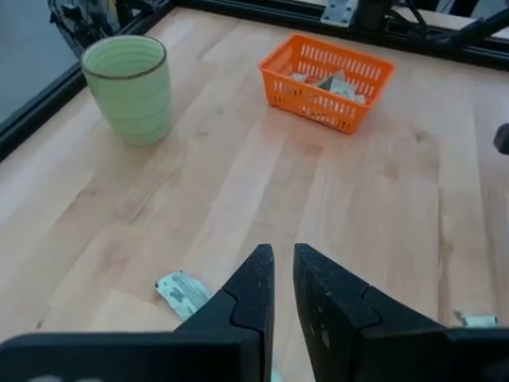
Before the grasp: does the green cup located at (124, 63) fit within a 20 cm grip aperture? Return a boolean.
true
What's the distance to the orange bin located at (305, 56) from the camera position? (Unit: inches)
19.7
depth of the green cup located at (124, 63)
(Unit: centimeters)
38.2
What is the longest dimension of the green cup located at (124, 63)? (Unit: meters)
0.118
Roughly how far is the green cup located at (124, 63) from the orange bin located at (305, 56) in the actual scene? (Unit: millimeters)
258
